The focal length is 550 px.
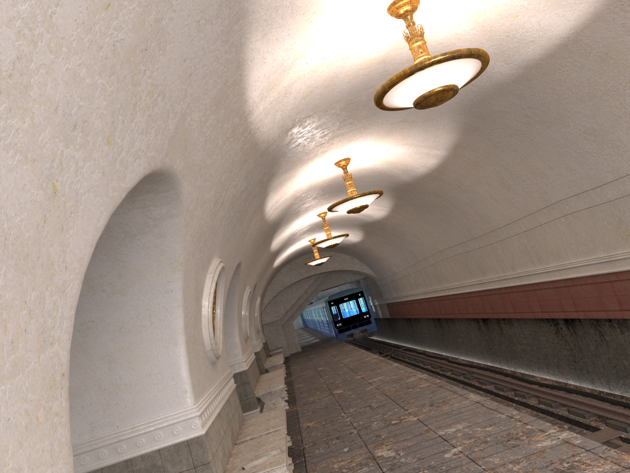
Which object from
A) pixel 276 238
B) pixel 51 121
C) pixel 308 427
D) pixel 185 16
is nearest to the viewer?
pixel 51 121

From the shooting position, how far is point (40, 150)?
1.85 m

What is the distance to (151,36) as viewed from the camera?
2460 millimetres

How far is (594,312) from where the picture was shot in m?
8.47

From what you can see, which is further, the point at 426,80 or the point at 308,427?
the point at 308,427

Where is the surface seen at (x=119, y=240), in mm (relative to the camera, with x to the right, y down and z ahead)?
(-1530, 31, 4260)

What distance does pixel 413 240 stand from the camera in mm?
15570

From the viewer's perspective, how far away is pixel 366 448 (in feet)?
20.9

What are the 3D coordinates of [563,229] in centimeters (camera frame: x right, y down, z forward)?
(387, -11, 851)

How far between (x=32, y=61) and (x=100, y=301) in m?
3.24

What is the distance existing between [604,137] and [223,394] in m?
5.47

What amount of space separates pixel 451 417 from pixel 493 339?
7.23 meters

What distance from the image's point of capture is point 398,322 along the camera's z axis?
23549mm

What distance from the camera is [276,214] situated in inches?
413

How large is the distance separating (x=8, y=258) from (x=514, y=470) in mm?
4184

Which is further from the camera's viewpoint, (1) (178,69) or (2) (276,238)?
(2) (276,238)

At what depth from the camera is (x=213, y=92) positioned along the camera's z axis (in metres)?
3.65

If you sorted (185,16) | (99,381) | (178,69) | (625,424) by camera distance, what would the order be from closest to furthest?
1. (185,16)
2. (178,69)
3. (99,381)
4. (625,424)

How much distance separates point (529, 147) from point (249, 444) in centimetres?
543

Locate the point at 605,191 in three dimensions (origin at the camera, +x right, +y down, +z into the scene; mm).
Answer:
(3793, -591, 7135)

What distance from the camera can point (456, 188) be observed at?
10474mm

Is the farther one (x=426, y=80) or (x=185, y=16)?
(x=426, y=80)

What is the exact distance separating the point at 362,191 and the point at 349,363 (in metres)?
5.19
